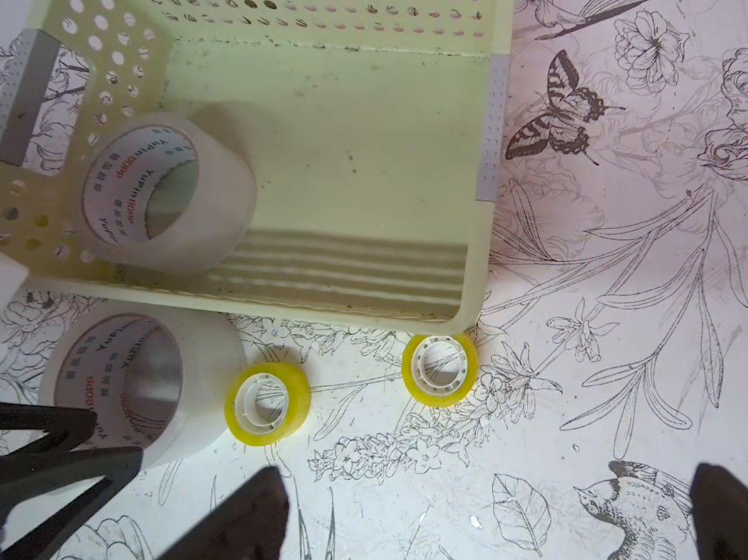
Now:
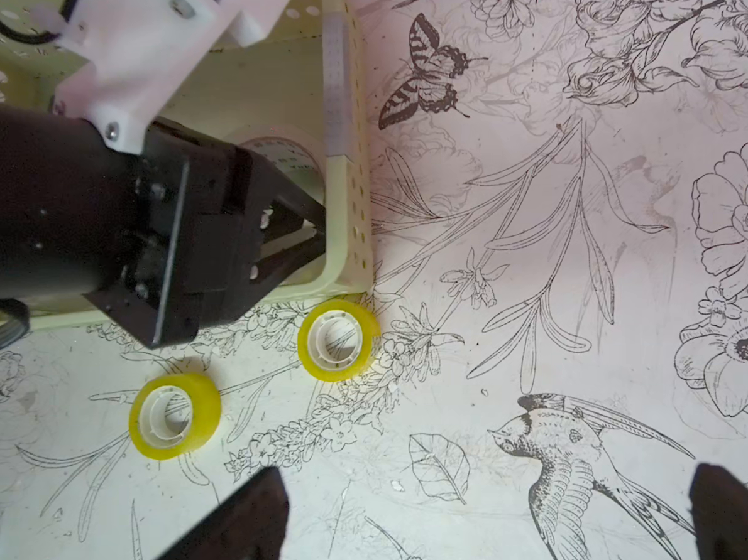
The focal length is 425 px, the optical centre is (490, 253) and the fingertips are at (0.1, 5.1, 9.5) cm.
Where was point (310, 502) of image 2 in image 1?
[387, 518]
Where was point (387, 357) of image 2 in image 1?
[483, 390]
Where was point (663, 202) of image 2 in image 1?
out of view
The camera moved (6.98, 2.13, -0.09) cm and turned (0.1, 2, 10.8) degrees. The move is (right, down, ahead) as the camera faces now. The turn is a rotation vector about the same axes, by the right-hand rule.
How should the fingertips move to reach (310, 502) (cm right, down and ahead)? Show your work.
Same point in image 1: (387, 518)
Lens distortion: small
Corrected for the turn = (387, 518) rotated by (-0.1, -2, -10.8) degrees = (423, 537)
Shift in x = 423 − 310 = 113 px
Pixels from centre = 423 − 490 = -67 px
Depth = (focal length × move right − pixels from centre × move ahead) / shift = (425 × 6.98 − (-67) × (-0.09)) / 113 = (2966.5 − 6.03) / 113 = 2960.47 / 113 = 26.2 cm
Right of the camera ≈ -11.1 cm
Down from the camera ≈ 14.4 cm
Offset = (right, down, depth) − fingertips = (-11.1, 14.4, 26.2) − (0.1, 5.1, 9.5) = (-11.2, 9.3, 16.7) cm
Between the fingers? no
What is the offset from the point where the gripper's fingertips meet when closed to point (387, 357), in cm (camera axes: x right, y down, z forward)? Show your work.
Same point in image 1: (483, 390)
Lens distortion: small
Corrected for the turn = (483, 390) rotated by (-0.1, -2, -10.8) degrees = (494, 391)
Shift in x = 494 − 387 = 107 px
Pixels from centre = 494 − 490 = 4 px
Depth = (focal length × move right − pixels from centre × move ahead) / shift = (425 × 6.98 − 4 × (-0.09)) / 107 = (2966.5 − (-0.36)) / 107 = 2966.86 / 107 = 27.7 cm
Right of the camera ≈ -6.7 cm
Down from the camera ≈ 6.4 cm
Offset = (right, down, depth) − fingertips = (-6.7, 6.4, 27.7) − (0.1, 5.1, 9.5) = (-6.8, 1.3, 18.2) cm
Between the fingers? no
